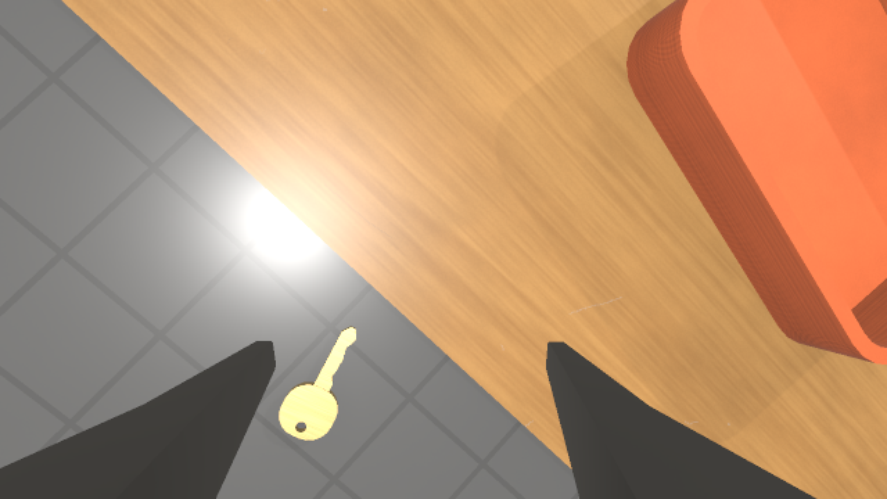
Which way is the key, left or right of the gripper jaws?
Left.
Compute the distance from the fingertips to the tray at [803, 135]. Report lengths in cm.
Roughly 20.2 cm.
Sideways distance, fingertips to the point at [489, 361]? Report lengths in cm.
Right by 2.7 cm.
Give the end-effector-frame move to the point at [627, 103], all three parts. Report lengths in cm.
Right by 8.4 cm, up by 5.9 cm, forward by 9.7 cm.
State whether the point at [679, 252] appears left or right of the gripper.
Right.
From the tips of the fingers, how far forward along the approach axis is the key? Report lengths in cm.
Roughly 3.8 cm.
